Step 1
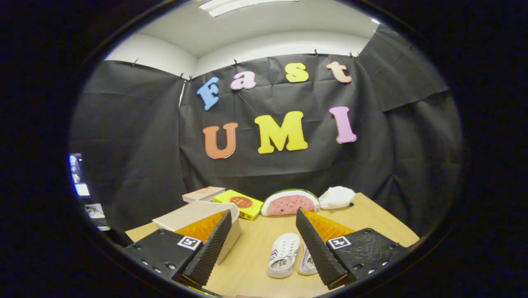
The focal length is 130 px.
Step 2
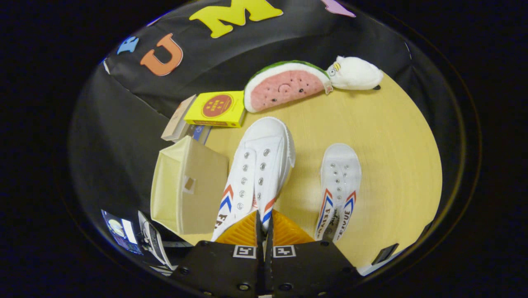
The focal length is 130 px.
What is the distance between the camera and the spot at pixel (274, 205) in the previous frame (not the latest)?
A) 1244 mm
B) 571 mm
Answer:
B
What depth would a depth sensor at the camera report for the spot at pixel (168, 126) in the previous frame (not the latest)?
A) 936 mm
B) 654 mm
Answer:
A
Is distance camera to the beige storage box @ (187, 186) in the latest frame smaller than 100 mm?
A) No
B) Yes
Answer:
A
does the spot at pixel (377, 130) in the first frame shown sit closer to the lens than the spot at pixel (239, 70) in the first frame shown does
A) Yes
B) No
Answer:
A
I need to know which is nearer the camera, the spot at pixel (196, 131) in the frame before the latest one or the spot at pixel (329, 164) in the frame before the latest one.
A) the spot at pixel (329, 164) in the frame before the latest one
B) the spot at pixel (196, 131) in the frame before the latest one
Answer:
A
